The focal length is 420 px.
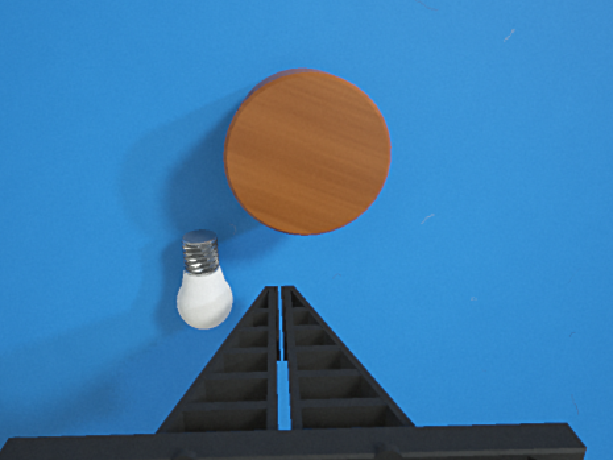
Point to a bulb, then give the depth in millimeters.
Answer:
(203, 282), 137 millimeters

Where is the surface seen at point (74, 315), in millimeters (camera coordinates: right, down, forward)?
(-89, 32, 157)

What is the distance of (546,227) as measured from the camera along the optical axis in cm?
15.7

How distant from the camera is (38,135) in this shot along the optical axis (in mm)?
129

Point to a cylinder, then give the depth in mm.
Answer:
(306, 152), 110 mm

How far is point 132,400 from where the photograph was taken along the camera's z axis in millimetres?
175

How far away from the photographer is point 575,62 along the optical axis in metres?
0.135

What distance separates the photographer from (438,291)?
165 millimetres

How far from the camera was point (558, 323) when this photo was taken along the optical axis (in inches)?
6.87

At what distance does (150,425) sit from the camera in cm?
18.1

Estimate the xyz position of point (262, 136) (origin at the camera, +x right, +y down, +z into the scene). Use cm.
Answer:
(-1.2, -2.4, 10.7)

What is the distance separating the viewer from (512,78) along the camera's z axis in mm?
135
